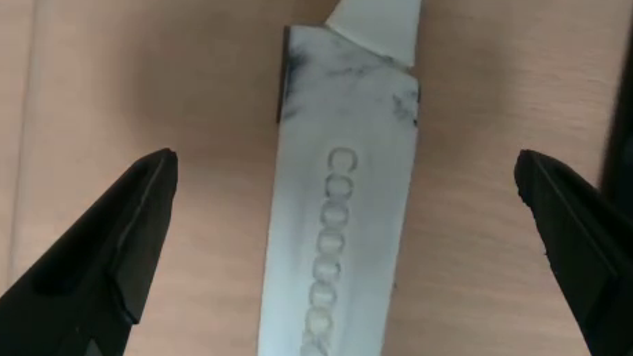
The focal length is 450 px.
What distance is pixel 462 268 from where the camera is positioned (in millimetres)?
177

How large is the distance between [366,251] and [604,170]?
0.332 ft

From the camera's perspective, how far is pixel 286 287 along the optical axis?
159mm

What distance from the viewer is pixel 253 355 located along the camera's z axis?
17.2 cm

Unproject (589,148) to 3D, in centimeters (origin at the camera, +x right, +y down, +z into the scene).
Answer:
(10.6, -1.2, 17.5)

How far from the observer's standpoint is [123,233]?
92mm

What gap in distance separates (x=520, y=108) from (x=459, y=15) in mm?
42

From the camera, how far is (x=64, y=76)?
0.514 ft

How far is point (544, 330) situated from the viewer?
0.602 ft

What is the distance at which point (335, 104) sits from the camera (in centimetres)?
15.2

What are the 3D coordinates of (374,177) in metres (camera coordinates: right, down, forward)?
(0.020, 0.000, 0.155)

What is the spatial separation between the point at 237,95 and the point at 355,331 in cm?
9.4

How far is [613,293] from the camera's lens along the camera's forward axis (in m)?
0.09

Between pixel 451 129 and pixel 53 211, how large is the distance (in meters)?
0.15

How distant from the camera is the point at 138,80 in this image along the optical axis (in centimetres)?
15.9

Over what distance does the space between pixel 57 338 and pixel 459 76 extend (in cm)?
15.0

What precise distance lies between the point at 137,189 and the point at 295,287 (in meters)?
0.07

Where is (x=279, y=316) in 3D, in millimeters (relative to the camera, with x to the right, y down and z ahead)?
(-13, 49, 160)
